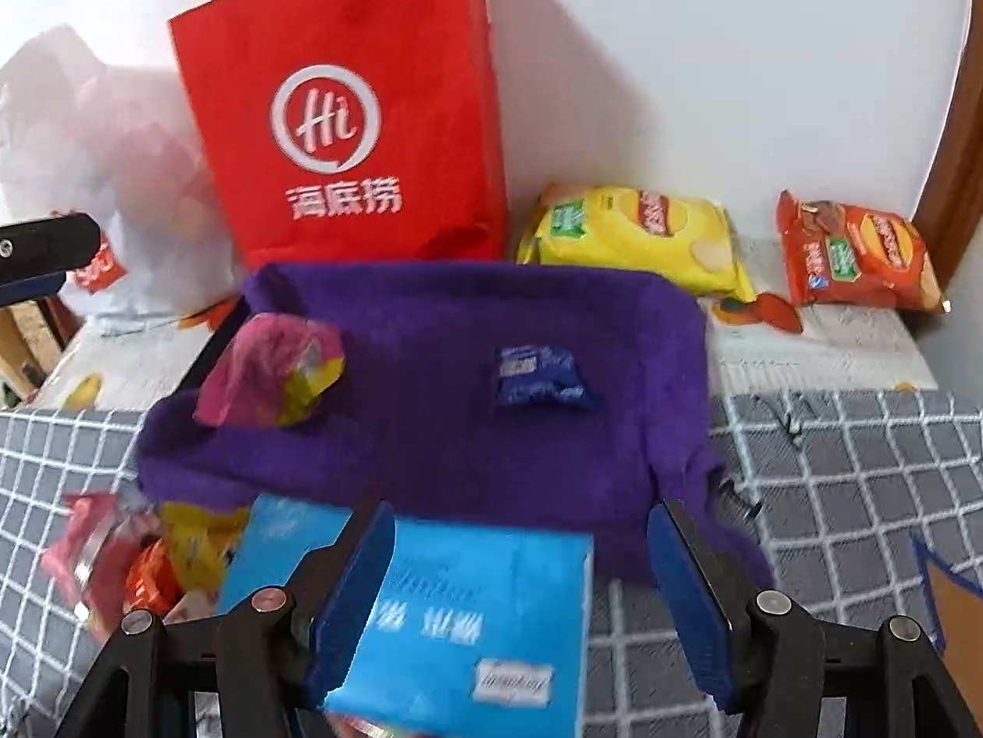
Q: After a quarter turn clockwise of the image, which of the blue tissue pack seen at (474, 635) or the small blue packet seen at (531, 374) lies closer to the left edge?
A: the blue tissue pack
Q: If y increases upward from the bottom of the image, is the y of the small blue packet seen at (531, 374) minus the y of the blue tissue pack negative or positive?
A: positive
